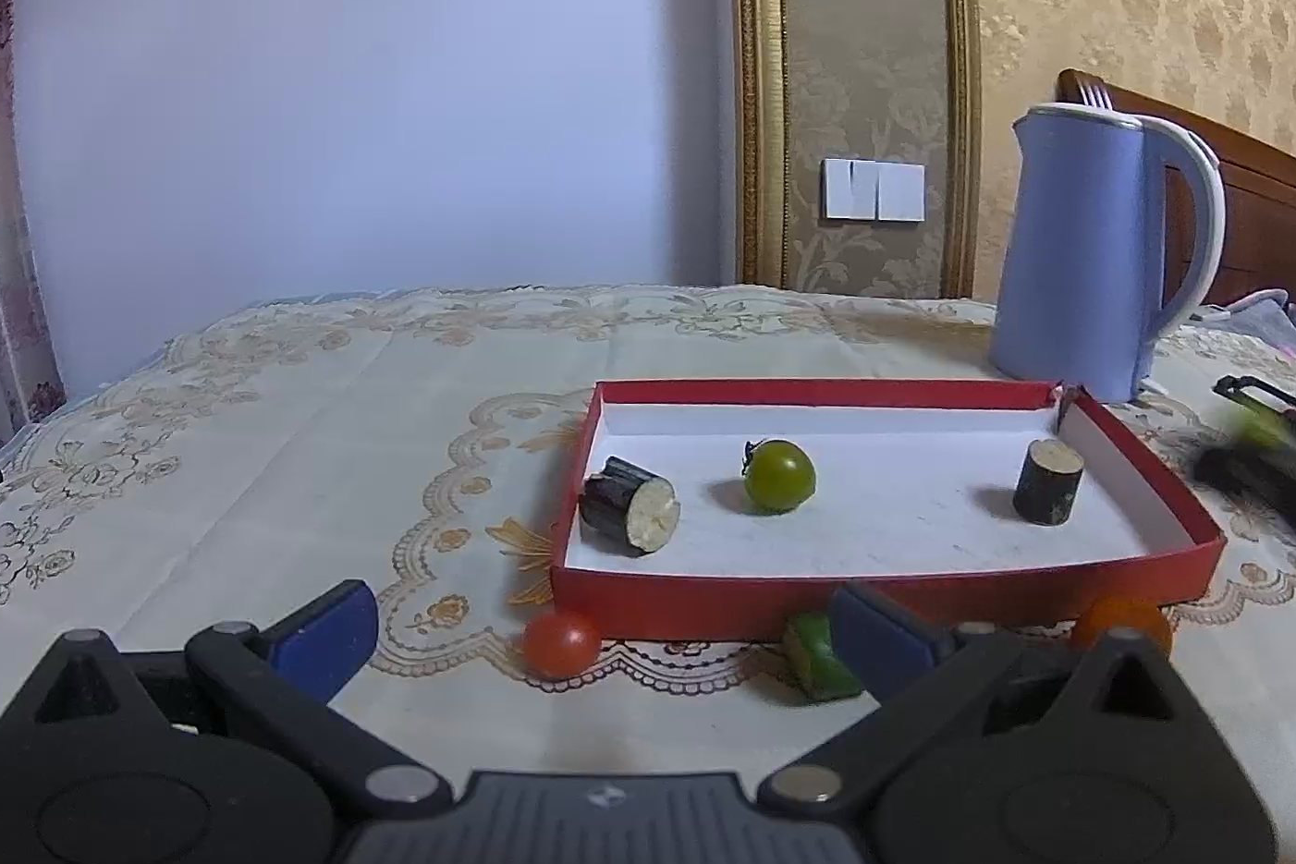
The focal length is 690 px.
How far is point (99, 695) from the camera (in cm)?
7.2
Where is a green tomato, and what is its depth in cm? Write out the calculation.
Position in the image: (775, 466)
Opposite edges: (743, 476), (815, 476)
Size in pixels = 815 - 743 = 72 px
Physical size: about 3.6 cm
Distance from the camera = focal length * physical size / size in pixels = 690 * 3.6 / 72 = 34.5 cm
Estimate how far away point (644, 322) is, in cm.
64.3
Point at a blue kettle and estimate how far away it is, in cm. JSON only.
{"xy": [1083, 316], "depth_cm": 43.8}
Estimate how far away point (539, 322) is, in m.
0.645
